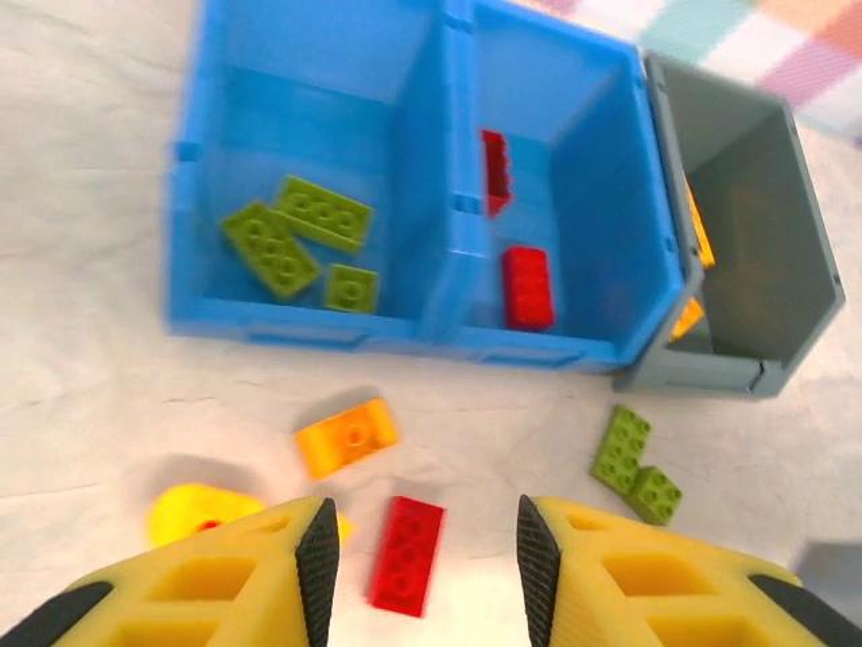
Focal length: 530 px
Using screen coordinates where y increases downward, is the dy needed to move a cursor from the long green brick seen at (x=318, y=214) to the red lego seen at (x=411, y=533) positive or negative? positive
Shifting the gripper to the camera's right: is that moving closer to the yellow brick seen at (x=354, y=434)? no
